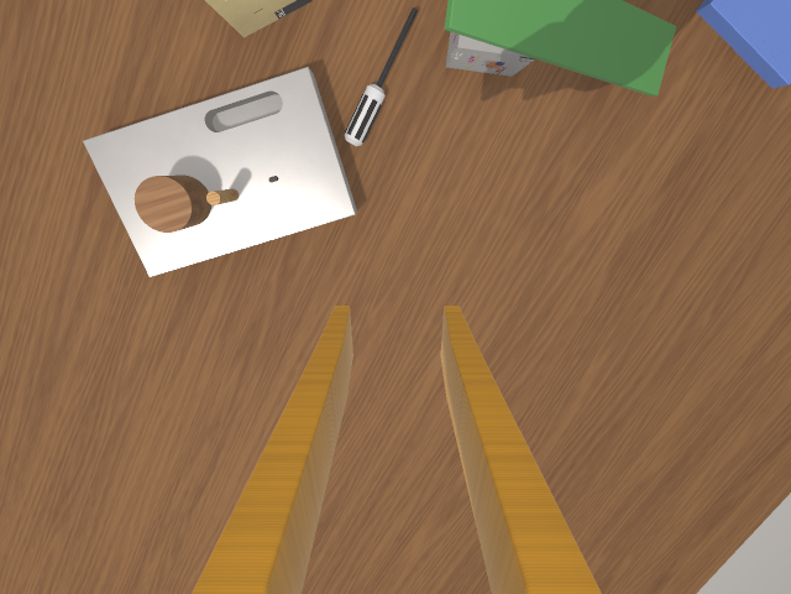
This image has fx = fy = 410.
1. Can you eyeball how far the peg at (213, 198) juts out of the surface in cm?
3.9
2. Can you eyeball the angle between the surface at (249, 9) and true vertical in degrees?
0
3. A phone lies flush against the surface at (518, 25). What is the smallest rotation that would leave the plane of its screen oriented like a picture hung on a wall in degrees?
64
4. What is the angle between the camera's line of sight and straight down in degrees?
17
